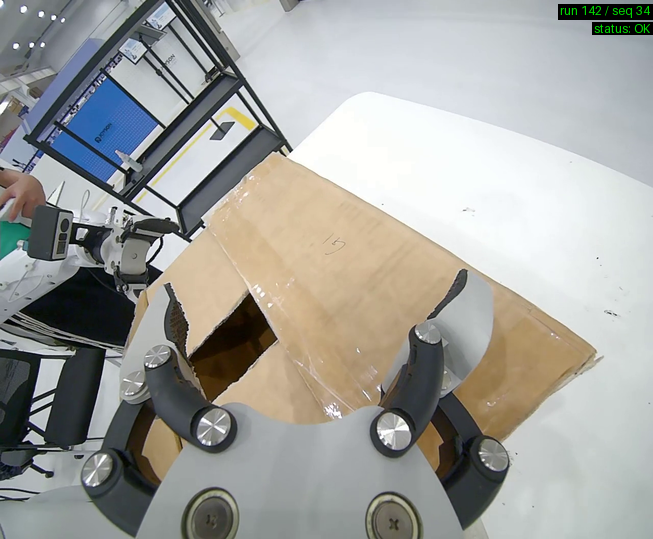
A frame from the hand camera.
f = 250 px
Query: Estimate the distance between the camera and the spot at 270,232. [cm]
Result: 20.7 cm
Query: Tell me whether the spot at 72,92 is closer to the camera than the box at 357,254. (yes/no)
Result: no
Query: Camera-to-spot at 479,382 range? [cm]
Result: 10.2 cm
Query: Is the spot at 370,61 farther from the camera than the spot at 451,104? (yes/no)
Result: yes
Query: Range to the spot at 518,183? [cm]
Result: 28.2 cm
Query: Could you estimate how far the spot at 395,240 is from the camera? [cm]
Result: 14.8 cm
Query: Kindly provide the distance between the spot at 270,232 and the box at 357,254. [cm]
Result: 8.3 cm
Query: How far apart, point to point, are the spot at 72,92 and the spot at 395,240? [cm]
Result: 127.0 cm
